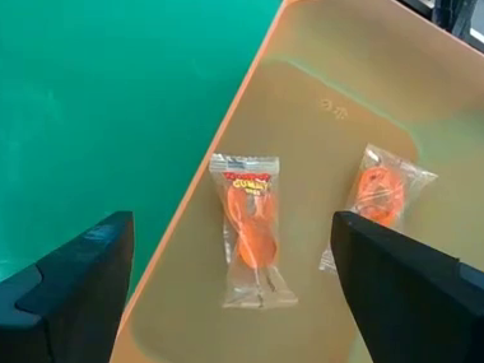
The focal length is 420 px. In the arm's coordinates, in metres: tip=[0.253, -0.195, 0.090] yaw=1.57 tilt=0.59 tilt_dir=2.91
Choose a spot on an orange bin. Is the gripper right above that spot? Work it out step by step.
Orange bin: at (436, 116)
Spot straight below the gripper: (196, 244)
Offset right in the picture ≈ 0.125 m
Offset up in the picture ≈ 0.067 m
Picture right, in the arm's axes = (cos(yaw), sin(yaw)) = (cos(1.57), sin(1.57)) = (0.001, 1.000)
Picture up, in the arm's axes = (-sin(yaw), cos(yaw)) = (-1.000, 0.001)
Move = offset right × picture right + offset up × picture up = 0.125 × (0.001, 1.000) + 0.067 × (-1.000, 0.001) = (-0.067, 0.125) m
Target = tip + move = (0.253, -0.195) + (-0.067, 0.125) = (0.186, -0.070) m
Length of the move = √((-0.067)² + 0.125²) = 0.142 m
Lined up (within 0.02 m)? 0.142 ≥ 0.02, so no
